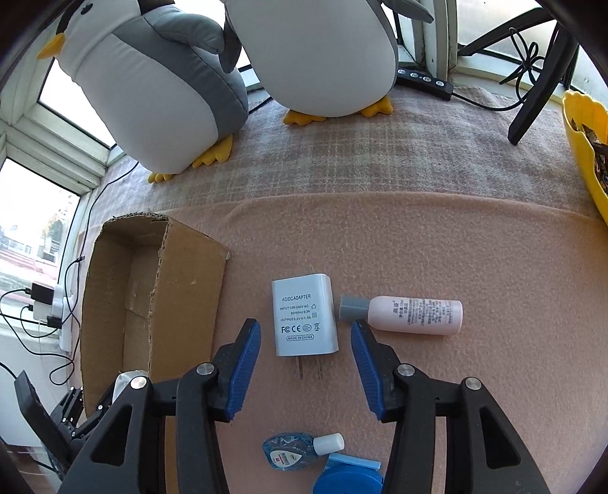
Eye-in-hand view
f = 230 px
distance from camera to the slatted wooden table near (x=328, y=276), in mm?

not in the image

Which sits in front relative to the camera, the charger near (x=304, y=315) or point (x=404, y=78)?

charger near (x=304, y=315)

